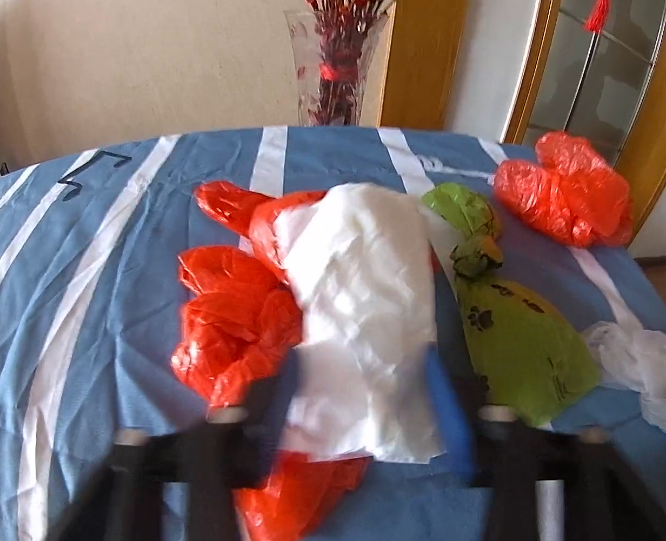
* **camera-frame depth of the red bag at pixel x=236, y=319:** 14 cm
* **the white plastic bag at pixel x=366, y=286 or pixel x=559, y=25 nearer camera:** the white plastic bag at pixel x=366, y=286
